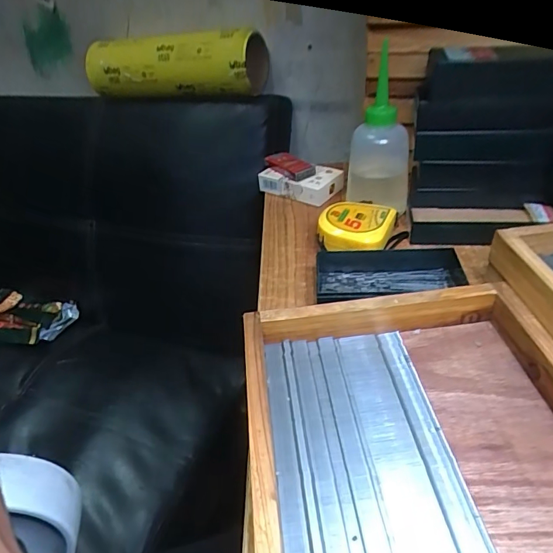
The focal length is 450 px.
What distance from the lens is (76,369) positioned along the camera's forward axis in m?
0.822

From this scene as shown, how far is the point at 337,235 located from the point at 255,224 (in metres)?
0.356

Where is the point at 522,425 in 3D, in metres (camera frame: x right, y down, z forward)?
(0.151, 0.091, 0.273)

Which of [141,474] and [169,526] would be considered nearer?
[169,526]

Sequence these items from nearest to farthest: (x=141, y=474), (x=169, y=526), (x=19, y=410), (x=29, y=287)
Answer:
1. (x=169, y=526)
2. (x=141, y=474)
3. (x=19, y=410)
4. (x=29, y=287)

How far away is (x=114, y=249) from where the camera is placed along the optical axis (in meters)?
0.931

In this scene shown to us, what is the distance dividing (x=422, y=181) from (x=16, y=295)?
3.172ft

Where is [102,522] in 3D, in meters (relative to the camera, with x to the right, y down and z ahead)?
(-0.240, 0.339, 0.613)

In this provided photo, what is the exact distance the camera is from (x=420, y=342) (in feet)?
1.098

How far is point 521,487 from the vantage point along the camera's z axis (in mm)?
244

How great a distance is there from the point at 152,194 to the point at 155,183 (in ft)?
0.077

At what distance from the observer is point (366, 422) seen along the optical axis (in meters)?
0.283

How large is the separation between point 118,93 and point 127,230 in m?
0.271

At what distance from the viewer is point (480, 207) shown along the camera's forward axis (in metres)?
0.479

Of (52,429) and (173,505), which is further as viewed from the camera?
(52,429)

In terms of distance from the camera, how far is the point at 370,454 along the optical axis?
26.5 centimetres

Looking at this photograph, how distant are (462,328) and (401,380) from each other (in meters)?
0.074

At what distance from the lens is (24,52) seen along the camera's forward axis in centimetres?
103.0

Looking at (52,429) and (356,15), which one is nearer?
(356,15)

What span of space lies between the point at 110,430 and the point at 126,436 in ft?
0.094

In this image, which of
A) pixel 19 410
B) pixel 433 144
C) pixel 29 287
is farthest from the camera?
pixel 29 287

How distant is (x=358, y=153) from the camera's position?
452mm

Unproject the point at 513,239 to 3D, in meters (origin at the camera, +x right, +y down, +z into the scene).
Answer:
(0.176, -0.027, 0.330)
